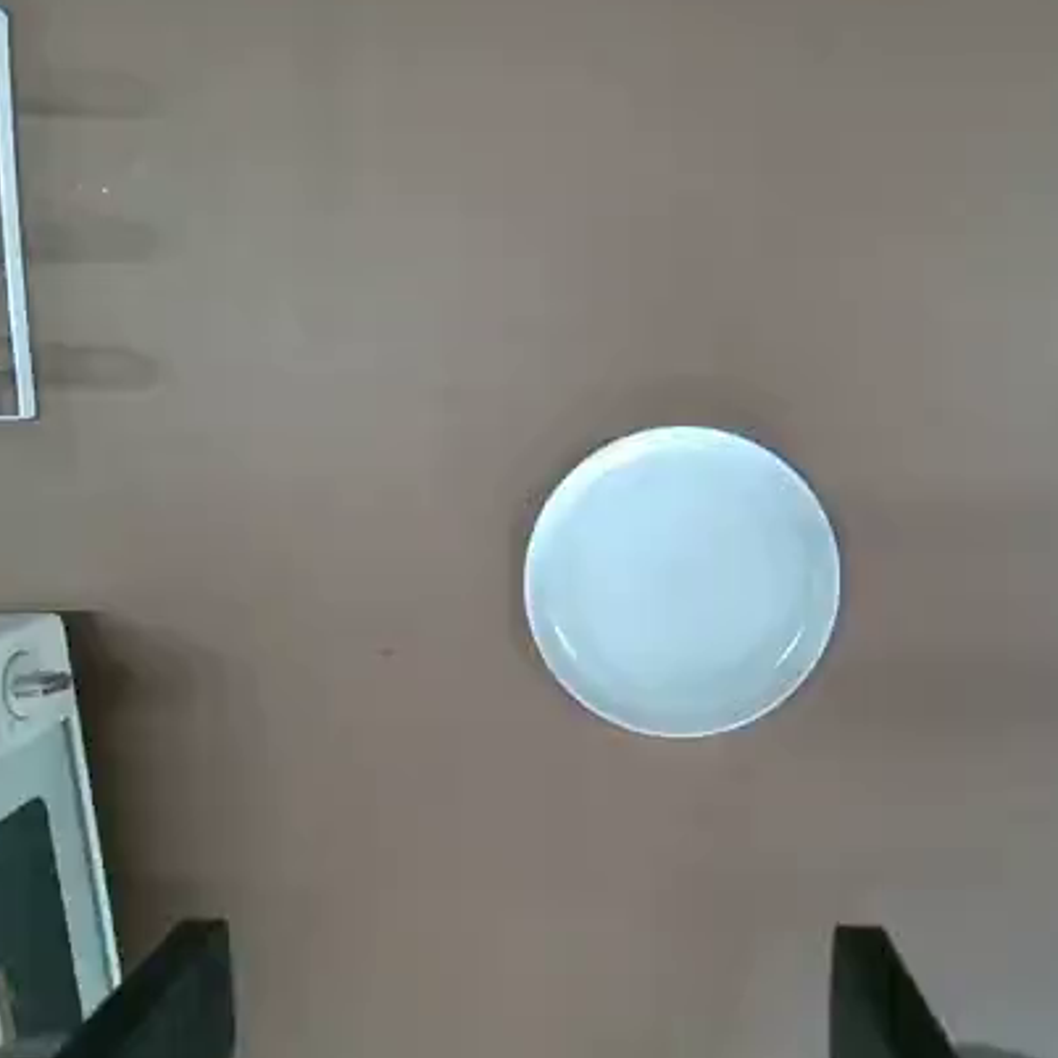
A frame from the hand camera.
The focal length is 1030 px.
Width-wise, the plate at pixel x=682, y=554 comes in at 18 cm.
